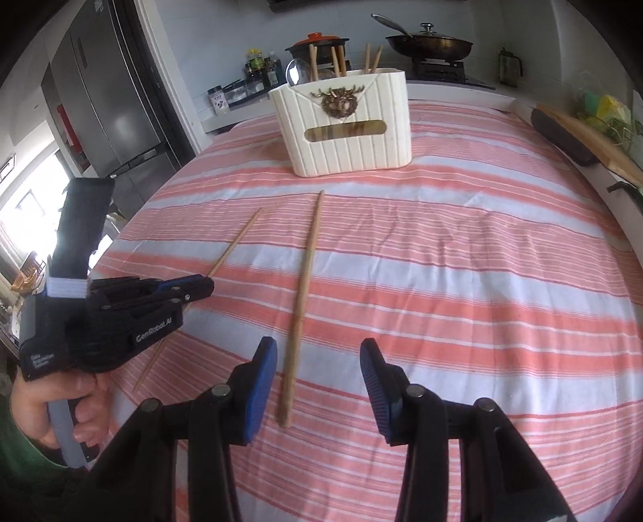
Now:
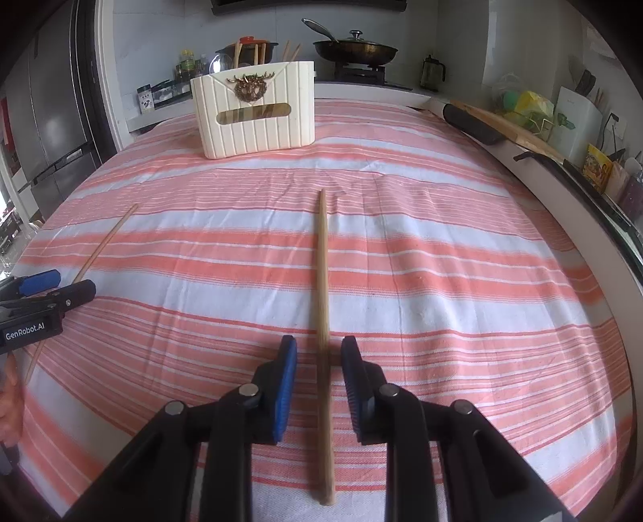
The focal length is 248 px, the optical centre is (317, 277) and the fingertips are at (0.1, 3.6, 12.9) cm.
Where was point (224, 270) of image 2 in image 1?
[329, 331]
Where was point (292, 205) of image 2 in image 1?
[399, 253]
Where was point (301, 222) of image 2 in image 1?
[409, 276]
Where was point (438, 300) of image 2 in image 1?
[528, 380]
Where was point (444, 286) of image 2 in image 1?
[536, 363]
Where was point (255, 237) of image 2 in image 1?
[361, 292]
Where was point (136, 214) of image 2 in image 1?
[224, 241]
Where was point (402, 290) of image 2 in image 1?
[499, 367]
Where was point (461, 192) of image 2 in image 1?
[560, 235]
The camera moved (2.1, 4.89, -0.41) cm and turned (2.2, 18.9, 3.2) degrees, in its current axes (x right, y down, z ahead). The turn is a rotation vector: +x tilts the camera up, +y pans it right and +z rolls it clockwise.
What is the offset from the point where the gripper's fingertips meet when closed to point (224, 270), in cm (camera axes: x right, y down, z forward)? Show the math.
In image 1: (329, 331)
Lens distortion: small
With the camera's turn undone = (329, 331) rotated by (-2.2, -18.9, -3.2) degrees = (249, 345)
Parallax in y = 345 - 270 = 75 px
Pixels from centre = 345 - 277 = 68 px
Depth = (focal length * move down - pixels from centre * move ahead) / parallax = (248 * 4.89 - 68 * (-0.41)) / 75 = (1212.72 - (-27.88)) / 75 = 1240.6 / 75 = 16.5 cm
Right of the camera ≈ -6.5 cm
Down from the camera ≈ -0.5 cm
Offset = (right, down, depth) - fingertips = (-6.5, -0.5, 16.5) - (0.1, 3.6, 12.9) = (-6.6, -4.1, 3.6) cm
Would closing now pinch that exact spot? no
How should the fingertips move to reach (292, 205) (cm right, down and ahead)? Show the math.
In image 1: (399, 253)
Lens distortion: small
With the camera's turn undone = (399, 253) rotated by (-2.2, -18.9, -3.2) degrees = (313, 262)
Parallax in y = 262 - 205 = 57 px
Pixels from centre = 262 - 277 = -15 px
Depth = (focal length * move down - pixels from centre * move ahead) / parallax = (248 * 4.89 - (-15) * (-0.41)) / 57 = (1212.72 - 6.15) / 57 = 1206.57 / 57 = 21.2 cm
Right of the camera ≈ -2.2 cm
Down from the camera ≈ -6.3 cm
Offset = (right, down, depth) - fingertips = (-2.2, -6.3, 21.2) - (0.1, 3.6, 12.9) = (-2.3, -9.9, 8.3) cm
Would closing now pinch that exact spot? no
